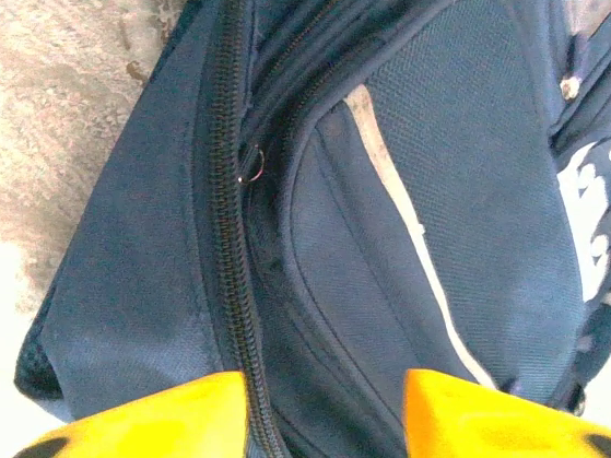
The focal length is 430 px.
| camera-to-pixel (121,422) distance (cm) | 7.0 |
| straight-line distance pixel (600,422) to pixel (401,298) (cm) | 61.1 |
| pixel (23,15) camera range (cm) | 14.3 |
